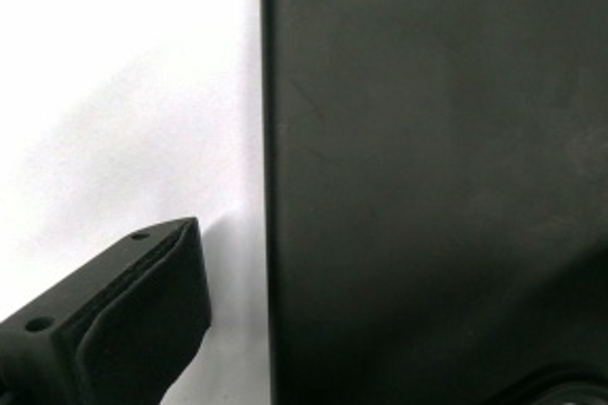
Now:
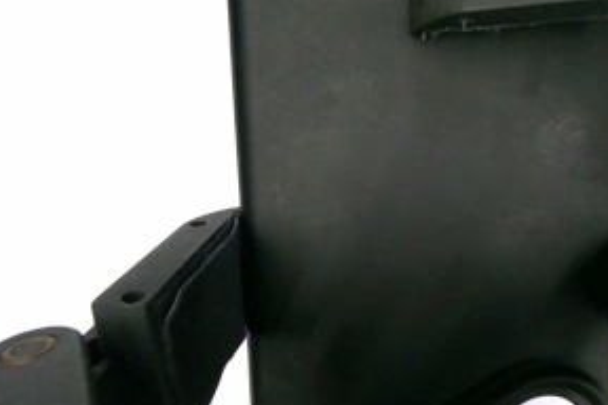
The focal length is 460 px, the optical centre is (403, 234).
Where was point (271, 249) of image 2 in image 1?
moved
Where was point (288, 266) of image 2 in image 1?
moved
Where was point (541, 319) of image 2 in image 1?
moved
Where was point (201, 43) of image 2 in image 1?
out of view
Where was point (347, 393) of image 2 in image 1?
moved
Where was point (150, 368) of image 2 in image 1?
on the gripper
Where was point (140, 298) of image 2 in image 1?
on the gripper
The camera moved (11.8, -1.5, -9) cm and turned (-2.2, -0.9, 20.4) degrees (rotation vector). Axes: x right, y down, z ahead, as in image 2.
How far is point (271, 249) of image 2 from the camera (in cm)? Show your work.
Match in image 1: it moved, so can't triangulate
Depth ≈ 8.0 cm
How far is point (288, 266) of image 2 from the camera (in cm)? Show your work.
Match in image 1: it moved, so can't triangulate
Depth ≈ 8.1 cm
